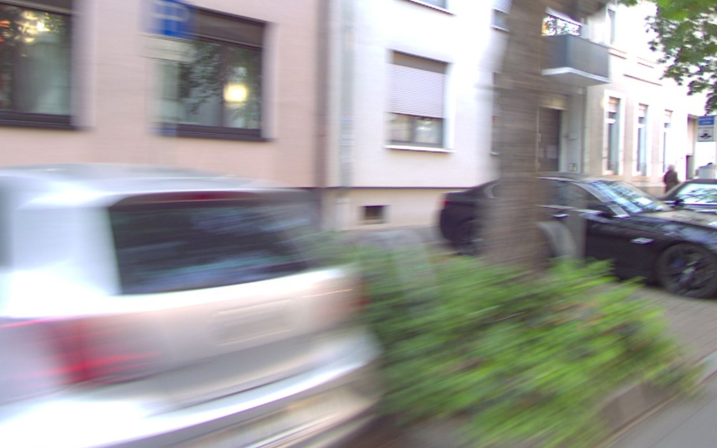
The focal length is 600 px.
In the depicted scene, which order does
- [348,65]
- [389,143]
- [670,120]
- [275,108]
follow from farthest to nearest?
[670,120] > [389,143] > [348,65] > [275,108]

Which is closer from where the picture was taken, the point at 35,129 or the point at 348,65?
the point at 35,129

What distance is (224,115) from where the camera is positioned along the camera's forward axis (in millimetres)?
9495

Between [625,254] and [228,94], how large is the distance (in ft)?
20.3

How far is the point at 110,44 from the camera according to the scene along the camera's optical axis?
7.81m

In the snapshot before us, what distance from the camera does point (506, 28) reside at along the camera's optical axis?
4.12 metres

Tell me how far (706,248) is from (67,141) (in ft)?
26.4

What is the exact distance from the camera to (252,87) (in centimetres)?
1034

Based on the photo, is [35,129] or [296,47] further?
[296,47]

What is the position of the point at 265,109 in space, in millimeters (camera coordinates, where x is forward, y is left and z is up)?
(9959, 1593, 1867)

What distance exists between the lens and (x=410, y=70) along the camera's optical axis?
41.3 feet

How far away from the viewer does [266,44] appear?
987 cm

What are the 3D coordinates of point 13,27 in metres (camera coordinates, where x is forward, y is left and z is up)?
(7.05, 4.38, 2.39)

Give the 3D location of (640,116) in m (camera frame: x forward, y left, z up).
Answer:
(21.37, -9.57, 3.57)

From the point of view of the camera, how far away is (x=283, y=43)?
32.6ft

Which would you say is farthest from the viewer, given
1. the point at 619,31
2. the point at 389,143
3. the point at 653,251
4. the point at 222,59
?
the point at 619,31

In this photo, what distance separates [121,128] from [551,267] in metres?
6.56

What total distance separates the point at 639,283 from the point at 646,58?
51.5 ft

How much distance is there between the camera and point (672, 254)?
800 centimetres

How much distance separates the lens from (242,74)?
10.2m

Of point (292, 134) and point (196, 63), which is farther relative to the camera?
point (196, 63)

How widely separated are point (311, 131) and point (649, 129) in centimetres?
1627

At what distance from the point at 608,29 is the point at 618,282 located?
13419 millimetres
